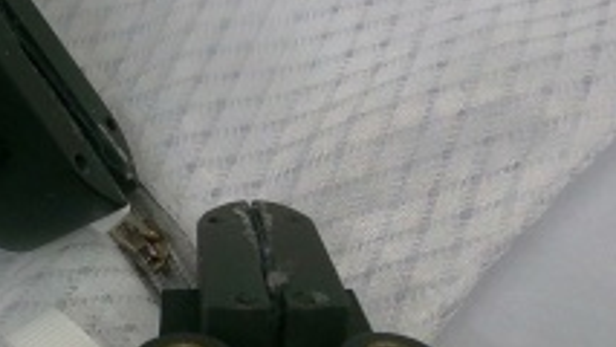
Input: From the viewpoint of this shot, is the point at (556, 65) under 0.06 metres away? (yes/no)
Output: No.
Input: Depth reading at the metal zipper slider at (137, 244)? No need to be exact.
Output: 0.11 metres.
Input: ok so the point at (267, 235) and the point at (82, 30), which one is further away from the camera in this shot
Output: The point at (82, 30).
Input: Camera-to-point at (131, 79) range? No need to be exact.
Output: 0.13 metres.
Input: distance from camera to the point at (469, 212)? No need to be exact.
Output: 0.12 metres.
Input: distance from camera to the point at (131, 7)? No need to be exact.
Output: 0.14 metres.
